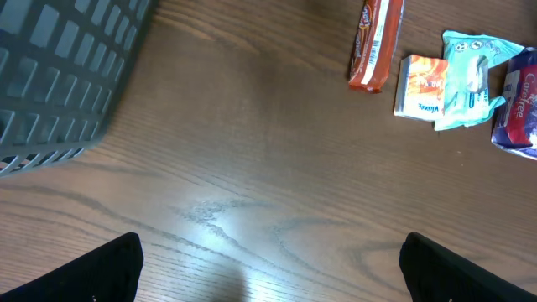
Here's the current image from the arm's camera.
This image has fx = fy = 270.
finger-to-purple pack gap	0.38 m
